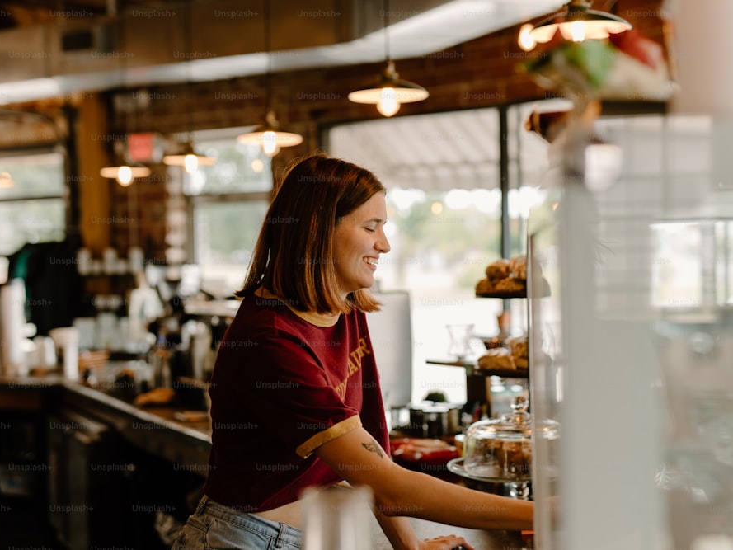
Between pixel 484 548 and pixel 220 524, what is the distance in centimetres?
59

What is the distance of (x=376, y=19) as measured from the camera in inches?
186

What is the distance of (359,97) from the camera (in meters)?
3.53

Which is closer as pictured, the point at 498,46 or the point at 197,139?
the point at 498,46

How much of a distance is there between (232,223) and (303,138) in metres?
1.05

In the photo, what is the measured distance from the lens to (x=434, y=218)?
233 inches

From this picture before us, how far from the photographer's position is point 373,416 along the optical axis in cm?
187

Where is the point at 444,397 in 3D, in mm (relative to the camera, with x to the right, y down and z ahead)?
(316, 492, 3276)

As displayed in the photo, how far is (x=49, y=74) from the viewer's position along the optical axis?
6.04 meters

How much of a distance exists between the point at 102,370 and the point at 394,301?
8.35 ft

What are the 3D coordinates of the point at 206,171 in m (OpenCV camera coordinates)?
(-1.34, -0.87, 6.81)

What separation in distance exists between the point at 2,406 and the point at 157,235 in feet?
7.74

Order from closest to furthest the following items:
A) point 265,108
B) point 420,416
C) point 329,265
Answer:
point 329,265 < point 420,416 < point 265,108

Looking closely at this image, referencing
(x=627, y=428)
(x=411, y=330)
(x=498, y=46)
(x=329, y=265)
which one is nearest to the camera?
(x=627, y=428)

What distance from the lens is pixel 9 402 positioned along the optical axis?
491 centimetres

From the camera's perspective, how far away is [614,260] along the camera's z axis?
63 cm

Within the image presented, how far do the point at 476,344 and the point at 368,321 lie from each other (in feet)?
1.63

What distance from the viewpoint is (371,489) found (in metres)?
1.39

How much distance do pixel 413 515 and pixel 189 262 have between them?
582 centimetres

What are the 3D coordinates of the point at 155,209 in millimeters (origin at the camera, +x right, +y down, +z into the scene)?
(-1812, -559, 6951)

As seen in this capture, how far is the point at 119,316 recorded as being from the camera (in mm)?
6766

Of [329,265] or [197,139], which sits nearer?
[329,265]

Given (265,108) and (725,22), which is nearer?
(725,22)
